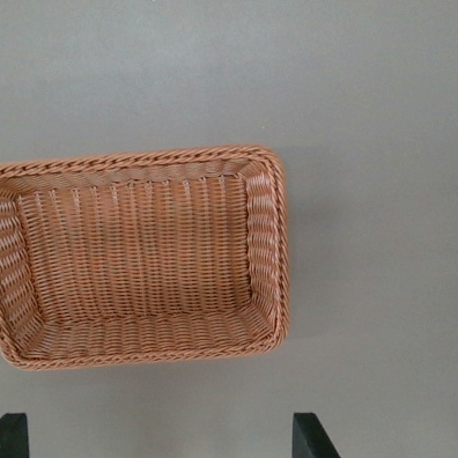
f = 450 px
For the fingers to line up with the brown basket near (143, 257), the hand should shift 4.7 centimeters left.
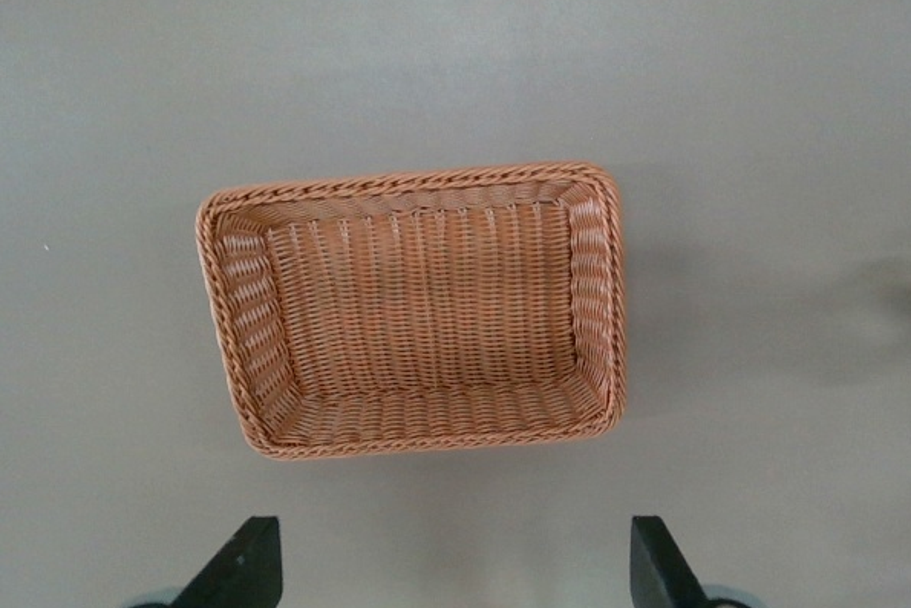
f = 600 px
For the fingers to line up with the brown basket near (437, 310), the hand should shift 4.4 centimeters left.
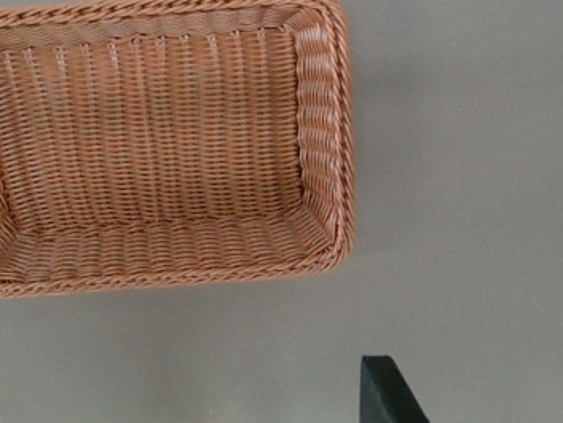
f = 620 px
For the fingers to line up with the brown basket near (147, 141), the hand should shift 5.4 centimeters left.
